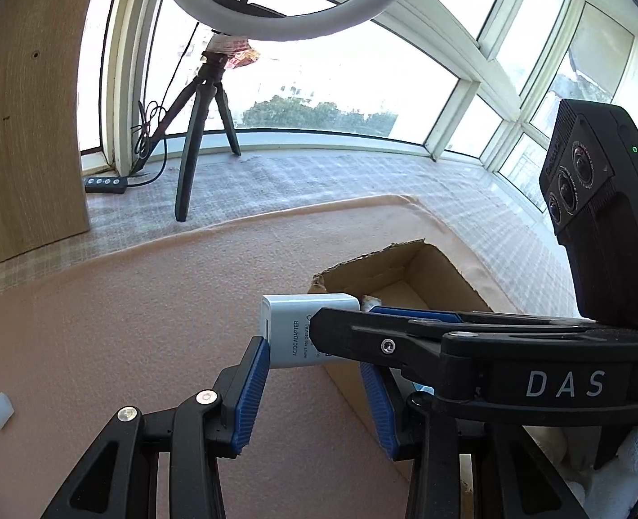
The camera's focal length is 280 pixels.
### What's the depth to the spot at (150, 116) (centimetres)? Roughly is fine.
27 cm

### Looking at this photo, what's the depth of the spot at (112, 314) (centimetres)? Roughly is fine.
18 cm

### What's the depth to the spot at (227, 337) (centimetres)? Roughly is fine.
21 cm

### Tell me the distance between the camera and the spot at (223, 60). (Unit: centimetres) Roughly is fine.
24 cm

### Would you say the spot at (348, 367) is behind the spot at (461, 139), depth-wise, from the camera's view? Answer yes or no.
No

